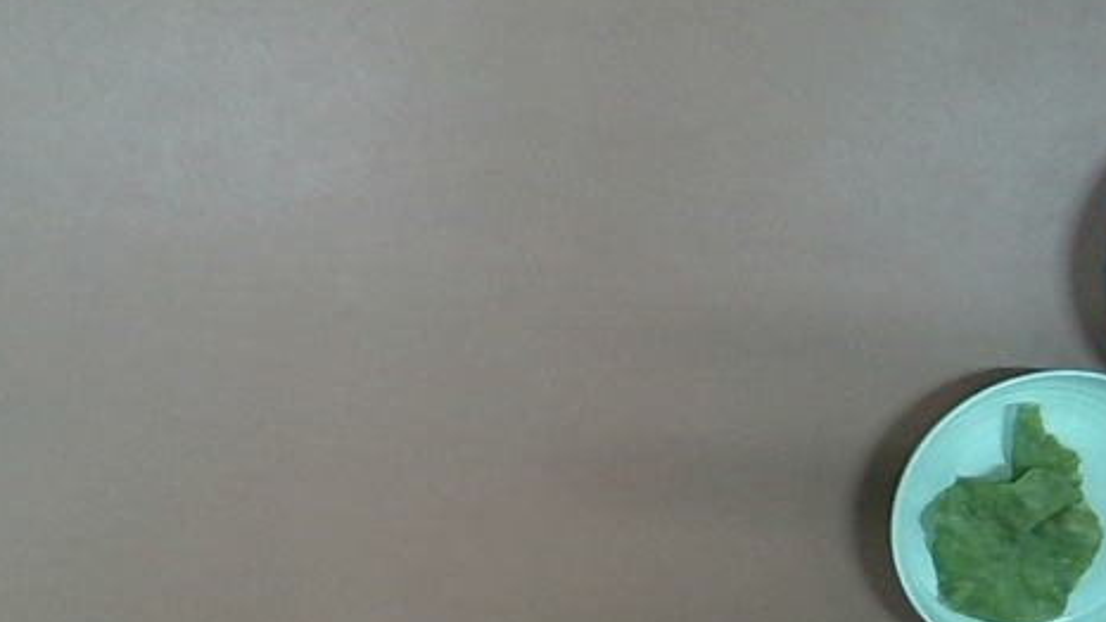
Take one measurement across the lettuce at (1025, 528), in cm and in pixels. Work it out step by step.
Real size ≈ 11.9 cm
Endpoints: (948, 606), (1079, 475)
Apparent size = √((1079 − 948)² + (606 − 475)²) = 185 px
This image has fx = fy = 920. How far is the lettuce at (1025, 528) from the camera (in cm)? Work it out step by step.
Depth = focal length × real size ÷ apparent size = 920 × 11.9 ÷ 185 = 59.2 cm
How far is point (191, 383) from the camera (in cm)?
62.7
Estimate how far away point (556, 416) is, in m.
0.62
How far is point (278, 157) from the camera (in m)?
0.60
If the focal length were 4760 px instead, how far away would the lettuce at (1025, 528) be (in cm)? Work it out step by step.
Depth = focal length × real size ÷ apparent size = 4760 × 11.9 ÷ 185 = 306.2 cm
